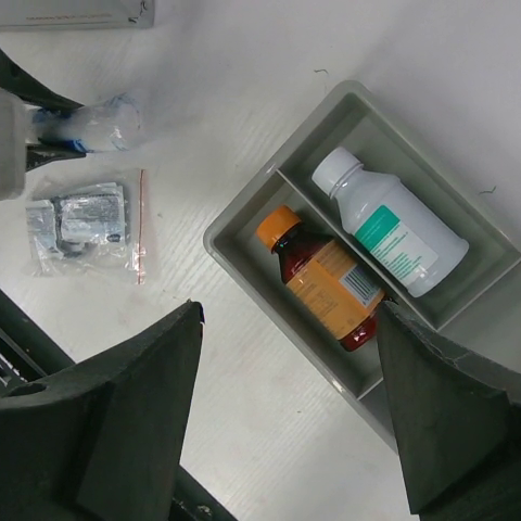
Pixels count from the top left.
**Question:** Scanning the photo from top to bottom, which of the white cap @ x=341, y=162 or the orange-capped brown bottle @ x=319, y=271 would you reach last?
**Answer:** the orange-capped brown bottle

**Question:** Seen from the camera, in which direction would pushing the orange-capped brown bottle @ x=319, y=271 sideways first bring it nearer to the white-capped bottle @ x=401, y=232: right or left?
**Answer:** right

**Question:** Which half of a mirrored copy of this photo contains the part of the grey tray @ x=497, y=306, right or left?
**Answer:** left

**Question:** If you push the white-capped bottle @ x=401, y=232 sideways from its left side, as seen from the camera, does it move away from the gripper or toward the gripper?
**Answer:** away from the gripper

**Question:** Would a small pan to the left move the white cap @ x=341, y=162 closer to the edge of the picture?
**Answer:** yes

